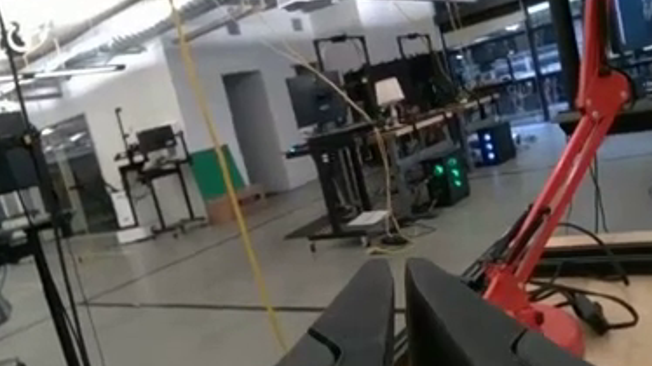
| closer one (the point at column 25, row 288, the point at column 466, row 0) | the point at column 25, row 288 |
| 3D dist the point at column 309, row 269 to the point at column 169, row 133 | 2.65 m |
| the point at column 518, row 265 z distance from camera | 0.55 m |
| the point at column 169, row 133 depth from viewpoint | 6.05 m |
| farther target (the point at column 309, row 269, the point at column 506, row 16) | the point at column 506, row 16 |
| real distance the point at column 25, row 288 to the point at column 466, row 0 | 4.70 m |
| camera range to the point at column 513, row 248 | 0.55 m |
